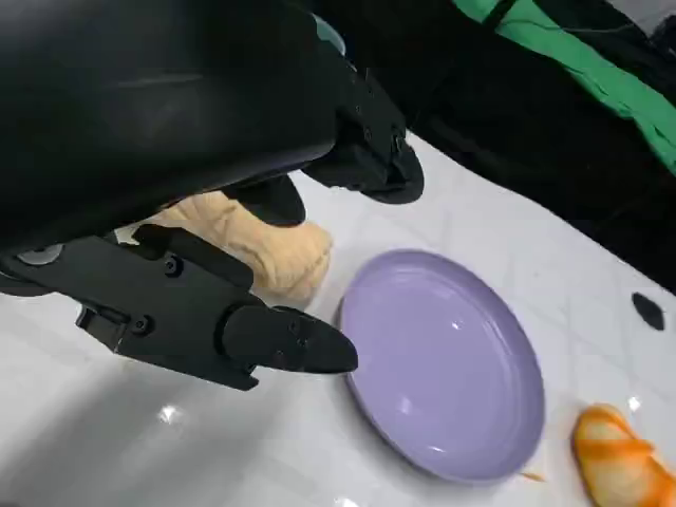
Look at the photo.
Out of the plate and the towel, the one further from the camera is the plate.
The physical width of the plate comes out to 19.1 cm.
